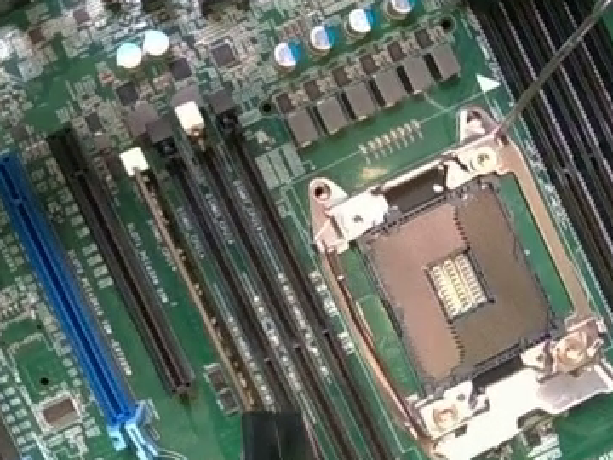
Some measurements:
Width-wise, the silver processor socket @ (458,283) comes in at 7.6 cm.
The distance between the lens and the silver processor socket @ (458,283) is 22.3 cm.
